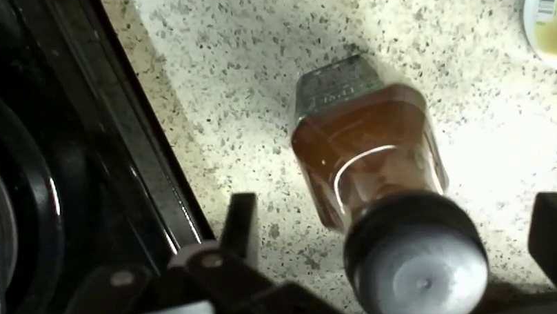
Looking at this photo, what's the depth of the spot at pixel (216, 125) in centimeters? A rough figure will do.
Approximately 35 centimetres

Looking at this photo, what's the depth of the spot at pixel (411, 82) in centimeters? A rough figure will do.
Approximately 34 centimetres

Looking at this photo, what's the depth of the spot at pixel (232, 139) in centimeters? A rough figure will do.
Approximately 35 centimetres

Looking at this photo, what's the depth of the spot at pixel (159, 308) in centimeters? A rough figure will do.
Approximately 11 centimetres

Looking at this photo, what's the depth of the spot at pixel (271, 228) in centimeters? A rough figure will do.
Approximately 37 centimetres

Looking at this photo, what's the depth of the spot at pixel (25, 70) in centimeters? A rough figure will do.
Approximately 29 centimetres

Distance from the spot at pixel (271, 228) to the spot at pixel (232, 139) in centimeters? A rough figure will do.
Approximately 7 centimetres

